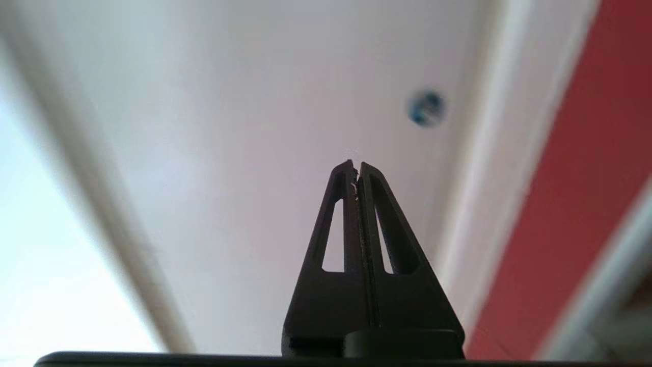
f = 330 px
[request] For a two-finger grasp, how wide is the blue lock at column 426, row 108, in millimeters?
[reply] roughly 58 millimeters
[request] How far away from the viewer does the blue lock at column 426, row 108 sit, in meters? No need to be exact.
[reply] Its depth is about 0.49 meters.
